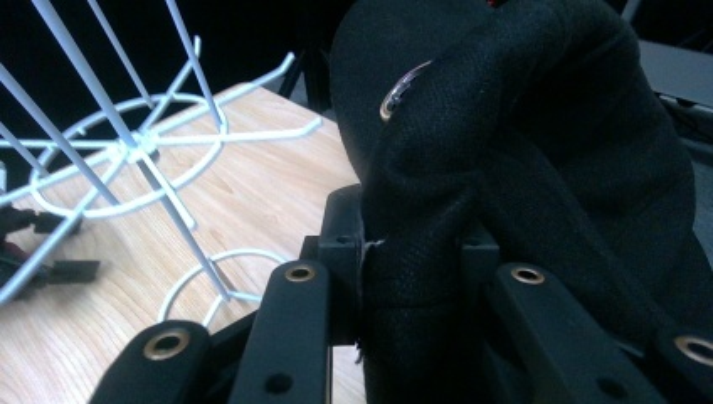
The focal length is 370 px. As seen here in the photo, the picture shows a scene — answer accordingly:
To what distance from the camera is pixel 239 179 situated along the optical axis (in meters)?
0.493

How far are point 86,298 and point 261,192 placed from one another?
21.7 cm

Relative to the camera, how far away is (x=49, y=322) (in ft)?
1.186

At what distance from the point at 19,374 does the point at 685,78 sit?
175.2 centimetres

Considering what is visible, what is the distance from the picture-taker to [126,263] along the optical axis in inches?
16.30

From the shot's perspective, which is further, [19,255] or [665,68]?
[665,68]

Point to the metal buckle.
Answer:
(401, 88)

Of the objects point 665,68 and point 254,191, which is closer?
point 254,191

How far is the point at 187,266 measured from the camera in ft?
1.349

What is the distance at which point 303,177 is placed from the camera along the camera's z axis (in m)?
0.490

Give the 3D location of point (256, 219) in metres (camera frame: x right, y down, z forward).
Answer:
(-0.120, 0.022, 0.441)

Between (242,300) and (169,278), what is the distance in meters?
0.096

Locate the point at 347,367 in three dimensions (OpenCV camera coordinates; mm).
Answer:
(-8, 145, 319)

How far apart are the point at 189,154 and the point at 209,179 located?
0.267 ft

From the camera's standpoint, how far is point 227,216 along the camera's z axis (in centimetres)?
44.6

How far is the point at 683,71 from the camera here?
3.972ft

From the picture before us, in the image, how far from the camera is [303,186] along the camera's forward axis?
479 mm
